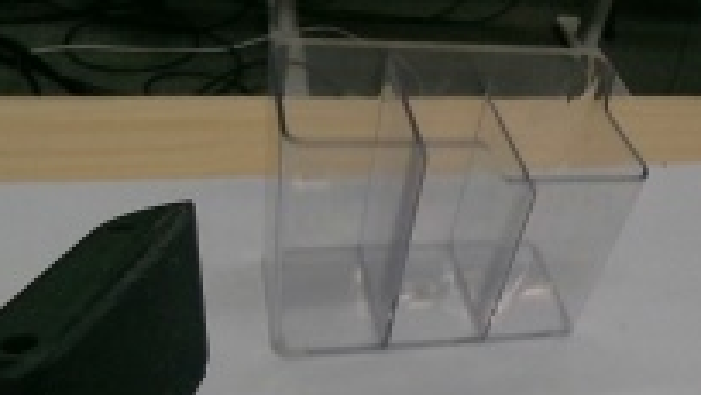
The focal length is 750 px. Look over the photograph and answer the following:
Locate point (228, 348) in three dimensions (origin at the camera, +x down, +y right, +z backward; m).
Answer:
(0.057, -0.045, -0.284)

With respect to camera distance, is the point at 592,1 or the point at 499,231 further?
the point at 592,1

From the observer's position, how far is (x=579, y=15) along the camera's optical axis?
1.88m

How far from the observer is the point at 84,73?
144.9 cm

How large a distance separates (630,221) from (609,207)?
0.12 m

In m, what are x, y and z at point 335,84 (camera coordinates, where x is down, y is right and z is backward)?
(-0.040, -0.005, -0.270)

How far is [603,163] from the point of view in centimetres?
27.4

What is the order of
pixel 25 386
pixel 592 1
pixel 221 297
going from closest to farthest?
pixel 25 386 < pixel 221 297 < pixel 592 1

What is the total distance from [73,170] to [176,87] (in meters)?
1.10

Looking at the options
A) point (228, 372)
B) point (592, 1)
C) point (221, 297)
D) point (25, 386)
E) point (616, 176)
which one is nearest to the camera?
point (25, 386)

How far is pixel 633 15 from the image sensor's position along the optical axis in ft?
6.42

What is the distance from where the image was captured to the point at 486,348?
0.968ft

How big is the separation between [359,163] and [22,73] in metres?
1.35

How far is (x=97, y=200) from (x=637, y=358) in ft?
0.79

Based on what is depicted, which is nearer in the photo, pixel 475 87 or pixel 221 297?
pixel 475 87

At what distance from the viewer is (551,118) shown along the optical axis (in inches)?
11.33

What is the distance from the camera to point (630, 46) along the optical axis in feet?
5.98

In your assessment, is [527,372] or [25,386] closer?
[25,386]

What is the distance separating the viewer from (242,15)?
66.16 inches

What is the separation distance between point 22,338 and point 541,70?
0.24 meters

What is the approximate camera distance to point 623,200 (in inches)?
10.17

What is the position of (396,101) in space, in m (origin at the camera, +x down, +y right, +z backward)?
(-0.033, 0.017, -0.260)
